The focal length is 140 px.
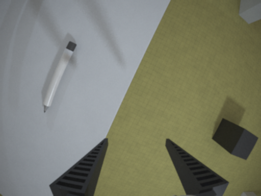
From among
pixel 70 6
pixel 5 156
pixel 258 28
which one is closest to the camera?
pixel 70 6

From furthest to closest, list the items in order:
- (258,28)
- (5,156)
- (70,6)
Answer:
(258,28) > (5,156) > (70,6)

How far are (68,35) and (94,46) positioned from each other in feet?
0.193

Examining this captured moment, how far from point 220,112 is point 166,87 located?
0.583 metres

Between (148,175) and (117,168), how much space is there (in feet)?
0.995

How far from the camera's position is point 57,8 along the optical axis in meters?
0.212

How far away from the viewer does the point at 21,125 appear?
24.9 centimetres

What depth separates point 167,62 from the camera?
3.266 ft

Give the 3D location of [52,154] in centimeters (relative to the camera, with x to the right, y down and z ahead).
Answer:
(-17.9, 12.9, 25.6)

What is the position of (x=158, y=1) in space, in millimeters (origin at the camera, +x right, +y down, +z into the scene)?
(53, -185, 210)

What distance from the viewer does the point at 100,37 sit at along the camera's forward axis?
22.2 cm

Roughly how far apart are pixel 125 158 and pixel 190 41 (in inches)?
44.86

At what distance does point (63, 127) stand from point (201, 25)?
1232 mm

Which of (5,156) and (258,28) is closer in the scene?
(5,156)

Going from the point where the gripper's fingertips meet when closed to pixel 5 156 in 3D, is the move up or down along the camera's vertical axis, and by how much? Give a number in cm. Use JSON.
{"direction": "down", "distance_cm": 12.7}

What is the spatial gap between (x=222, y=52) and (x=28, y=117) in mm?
1364

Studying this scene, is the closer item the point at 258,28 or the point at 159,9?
the point at 159,9

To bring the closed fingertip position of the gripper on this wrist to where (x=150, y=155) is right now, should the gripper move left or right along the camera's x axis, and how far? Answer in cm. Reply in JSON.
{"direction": "right", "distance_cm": 16.8}

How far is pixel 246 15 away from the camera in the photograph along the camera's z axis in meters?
0.836

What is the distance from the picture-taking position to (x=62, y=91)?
23.6cm

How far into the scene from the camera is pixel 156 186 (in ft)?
3.799

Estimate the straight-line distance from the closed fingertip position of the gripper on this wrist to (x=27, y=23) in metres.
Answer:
0.340

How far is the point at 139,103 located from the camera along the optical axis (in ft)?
3.419

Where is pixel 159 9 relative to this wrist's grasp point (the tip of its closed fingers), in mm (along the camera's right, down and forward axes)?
(46, -223, 43)

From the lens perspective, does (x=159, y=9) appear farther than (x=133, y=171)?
No

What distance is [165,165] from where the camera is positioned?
1120 millimetres

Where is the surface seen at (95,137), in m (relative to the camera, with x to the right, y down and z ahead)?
(-0.067, 0.076, 0.248)
